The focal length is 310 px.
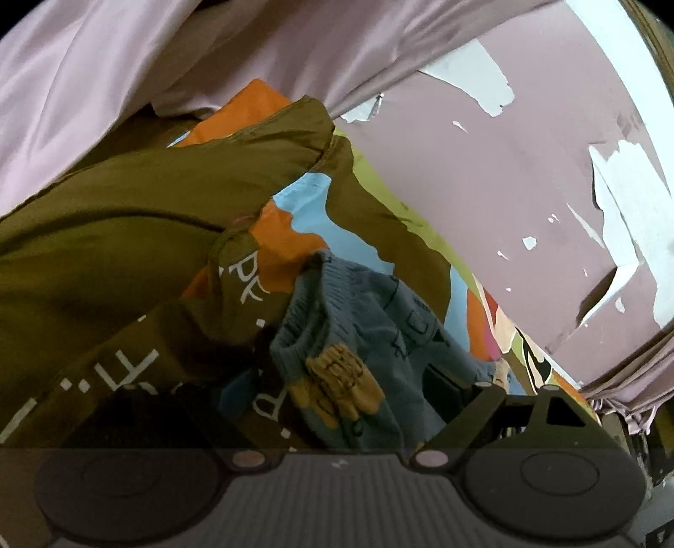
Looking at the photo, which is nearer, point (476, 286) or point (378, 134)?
point (378, 134)

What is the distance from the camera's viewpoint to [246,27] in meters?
0.233

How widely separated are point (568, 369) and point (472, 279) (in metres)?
0.514

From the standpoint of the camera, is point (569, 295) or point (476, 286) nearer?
point (476, 286)

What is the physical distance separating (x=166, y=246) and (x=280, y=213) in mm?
83

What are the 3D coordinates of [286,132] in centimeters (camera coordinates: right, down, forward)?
(-4.5, -12.8, 23.3)

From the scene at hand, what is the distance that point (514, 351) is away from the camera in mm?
398

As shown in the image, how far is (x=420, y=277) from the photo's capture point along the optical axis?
290 millimetres

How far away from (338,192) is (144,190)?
0.164 meters

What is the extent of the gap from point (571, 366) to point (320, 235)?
2.487 feet

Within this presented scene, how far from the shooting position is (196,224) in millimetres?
134

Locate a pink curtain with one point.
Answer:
[127,55]

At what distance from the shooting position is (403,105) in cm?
31.8

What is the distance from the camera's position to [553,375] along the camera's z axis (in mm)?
492

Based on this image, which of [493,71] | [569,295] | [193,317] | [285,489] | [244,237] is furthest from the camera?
[569,295]

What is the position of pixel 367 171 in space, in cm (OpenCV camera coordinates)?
(2.6, -11.9, 30.7)

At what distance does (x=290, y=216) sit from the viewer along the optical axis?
0.196m

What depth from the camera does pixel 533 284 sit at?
47.2cm
